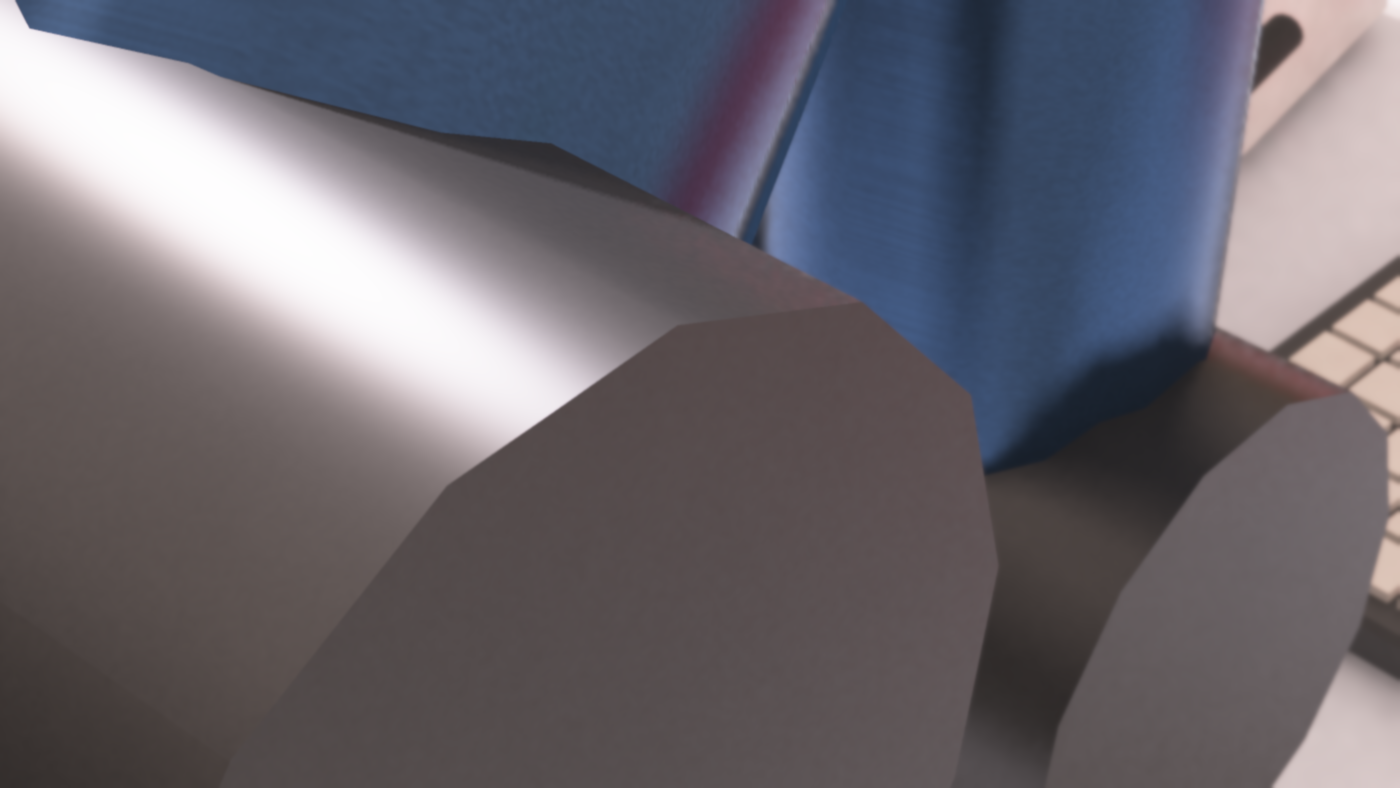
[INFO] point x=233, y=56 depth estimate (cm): 27.0
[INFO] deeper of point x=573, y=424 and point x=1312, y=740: point x=1312, y=740
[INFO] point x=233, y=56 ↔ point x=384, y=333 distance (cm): 4.0
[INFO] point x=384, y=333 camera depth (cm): 24.2
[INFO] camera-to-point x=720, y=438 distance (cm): 25.3
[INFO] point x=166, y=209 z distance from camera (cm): 25.4
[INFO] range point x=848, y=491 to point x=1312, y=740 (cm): 53.4
